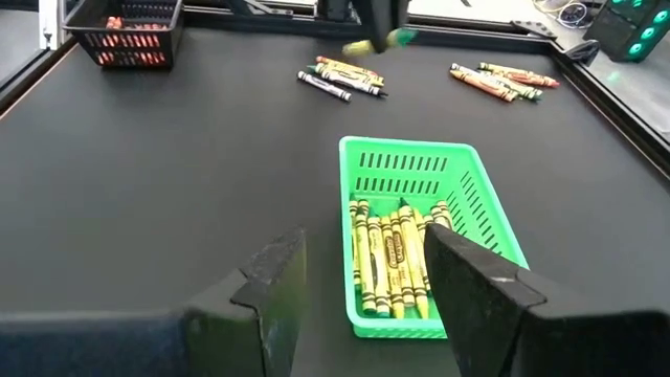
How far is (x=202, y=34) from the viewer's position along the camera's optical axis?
497 millimetres

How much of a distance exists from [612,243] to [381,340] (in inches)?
9.35

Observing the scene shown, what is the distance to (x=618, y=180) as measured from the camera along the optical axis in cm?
36.3

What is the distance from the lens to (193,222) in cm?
27.5

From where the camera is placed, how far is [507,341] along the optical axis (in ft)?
0.209

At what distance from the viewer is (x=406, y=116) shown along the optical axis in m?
0.406

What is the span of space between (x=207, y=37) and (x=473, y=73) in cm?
38.3

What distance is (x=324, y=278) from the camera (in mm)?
253

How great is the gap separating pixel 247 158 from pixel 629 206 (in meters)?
0.382

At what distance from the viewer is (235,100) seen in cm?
39.4

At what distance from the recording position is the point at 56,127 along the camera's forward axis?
33.5cm

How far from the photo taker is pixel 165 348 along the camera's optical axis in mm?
37

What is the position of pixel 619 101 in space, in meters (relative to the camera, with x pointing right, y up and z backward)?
(0.378, 0.114, -0.448)

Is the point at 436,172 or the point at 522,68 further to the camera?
the point at 522,68

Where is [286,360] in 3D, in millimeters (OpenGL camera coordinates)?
(-11, -41, -80)

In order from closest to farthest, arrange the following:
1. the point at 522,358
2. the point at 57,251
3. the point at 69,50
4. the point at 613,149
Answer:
the point at 522,358, the point at 57,251, the point at 613,149, the point at 69,50

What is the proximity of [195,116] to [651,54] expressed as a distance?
12.088 feet

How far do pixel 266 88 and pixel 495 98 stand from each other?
302 millimetres

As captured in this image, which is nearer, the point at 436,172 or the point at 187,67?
the point at 436,172

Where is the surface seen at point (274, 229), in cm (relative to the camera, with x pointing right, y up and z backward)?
(-4.9, -3.5, -27.8)

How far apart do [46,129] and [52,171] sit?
0.217 ft

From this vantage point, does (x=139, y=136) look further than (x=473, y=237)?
Yes

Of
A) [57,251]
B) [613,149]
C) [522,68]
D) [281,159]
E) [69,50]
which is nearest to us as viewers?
[57,251]
